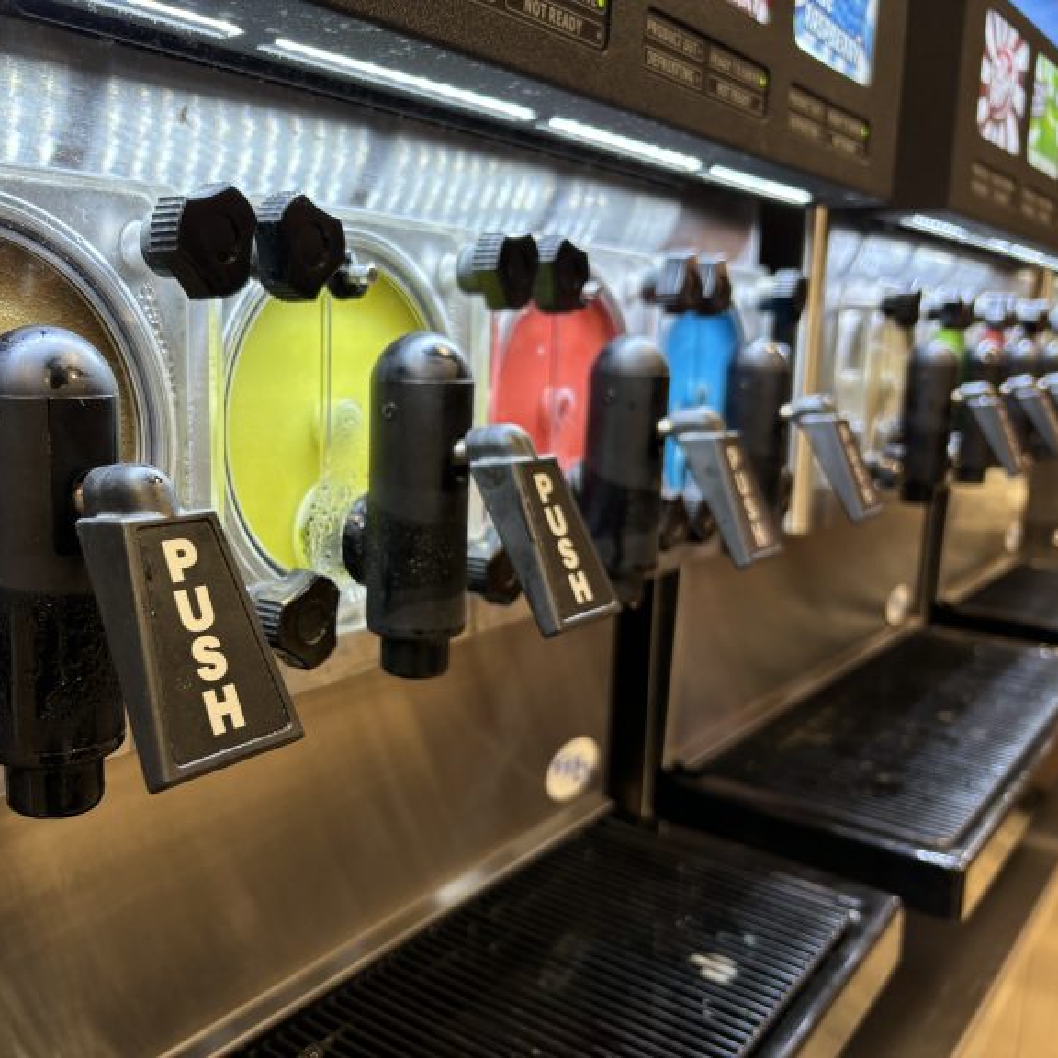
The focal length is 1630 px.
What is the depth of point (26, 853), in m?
0.65
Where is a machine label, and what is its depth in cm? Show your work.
Position in the image: (204, 645)
Endpoints: (173, 520), (232, 748)
Apparent size = sqrt((232 - 173)**2 + (748 - 520)**2) = 236 px
Real size ~ 6.5 cm
Distance from the camera = focal length * real size / apparent size = 1630 * 6.5 / 236 = 44.9 cm
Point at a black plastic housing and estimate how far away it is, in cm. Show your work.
Position in the image: (39, 566)
Endpoints: (32, 327), (50, 816)
Apparent size = sqrt((50 - 32)**2 + (816 - 327)**2) = 489 px
Real size ~ 14.7 cm
Distance from the camera = focal length * real size / apparent size = 1630 * 14.7 / 489 = 49.0 cm
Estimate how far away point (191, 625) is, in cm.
44.6
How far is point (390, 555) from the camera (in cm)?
64.8
